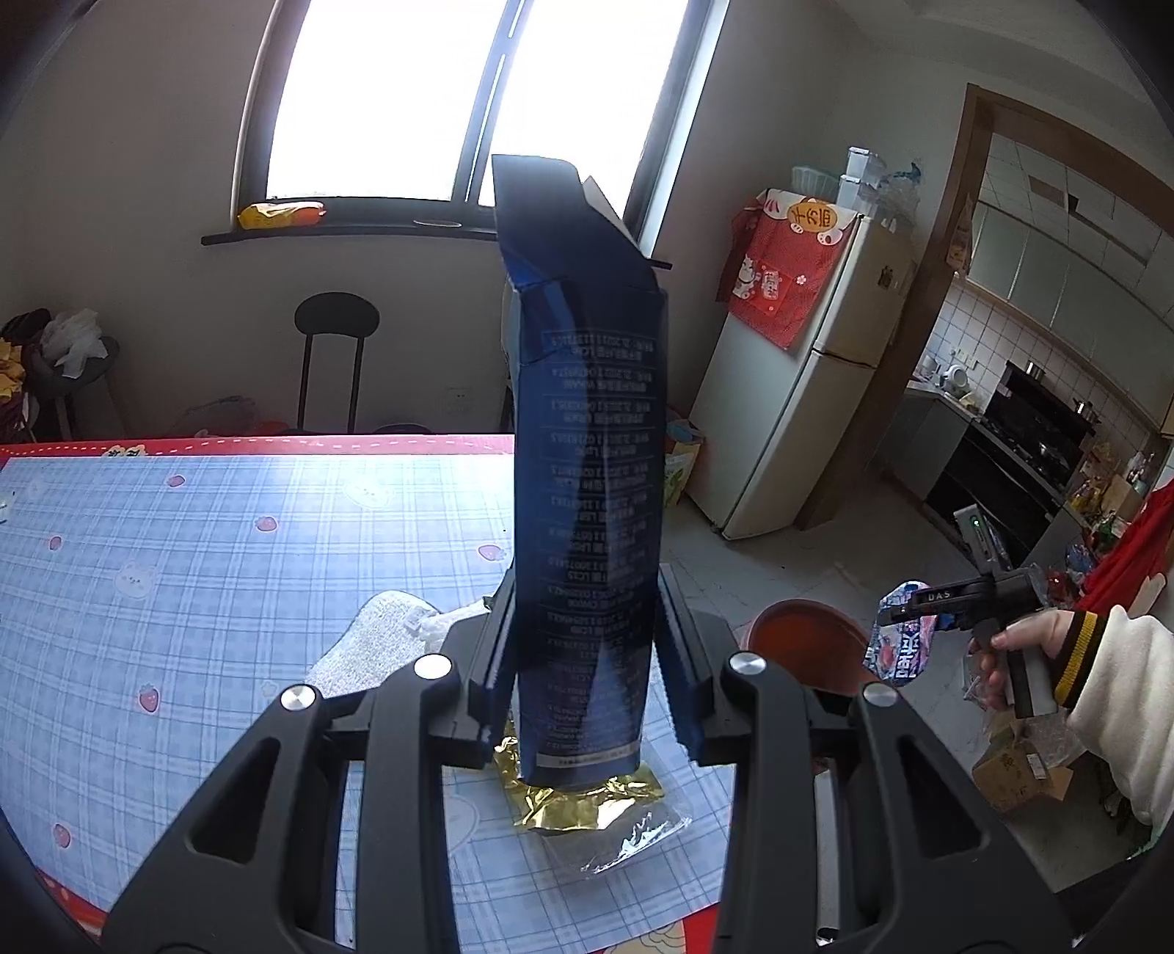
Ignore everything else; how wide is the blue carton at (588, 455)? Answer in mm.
Somewhere near 32 mm.
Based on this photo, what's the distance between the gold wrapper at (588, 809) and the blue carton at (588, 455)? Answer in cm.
About 29.1 cm apart.
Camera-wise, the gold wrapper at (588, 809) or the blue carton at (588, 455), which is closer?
It looks like the blue carton is nearer.
